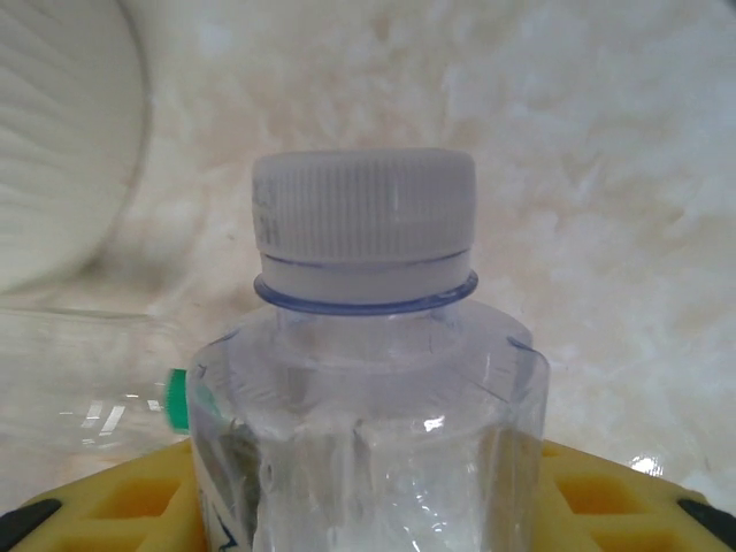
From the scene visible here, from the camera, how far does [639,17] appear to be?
0.192 m

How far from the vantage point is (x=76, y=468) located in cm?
24.5

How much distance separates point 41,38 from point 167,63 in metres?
0.064

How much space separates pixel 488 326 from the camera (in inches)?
7.78

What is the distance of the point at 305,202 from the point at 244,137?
0.540ft

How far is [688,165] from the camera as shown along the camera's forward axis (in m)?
0.186

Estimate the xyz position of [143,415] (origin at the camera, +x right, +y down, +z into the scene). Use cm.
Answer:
(-11.9, 7.1, 23.7)

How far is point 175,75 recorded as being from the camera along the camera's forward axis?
241mm

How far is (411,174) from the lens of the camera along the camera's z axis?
85mm

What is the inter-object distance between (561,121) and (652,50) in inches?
1.82

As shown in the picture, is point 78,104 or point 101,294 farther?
point 101,294

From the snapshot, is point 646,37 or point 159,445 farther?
point 159,445

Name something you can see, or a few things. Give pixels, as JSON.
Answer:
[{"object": "clear white-capped bottle", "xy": [362, 230]}]

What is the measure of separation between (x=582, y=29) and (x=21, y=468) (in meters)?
0.367

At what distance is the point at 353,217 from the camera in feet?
0.276

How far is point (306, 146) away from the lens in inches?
8.77

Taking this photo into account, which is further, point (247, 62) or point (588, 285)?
point (247, 62)

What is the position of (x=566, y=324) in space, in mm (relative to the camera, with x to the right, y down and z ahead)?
(85, 19, 194)
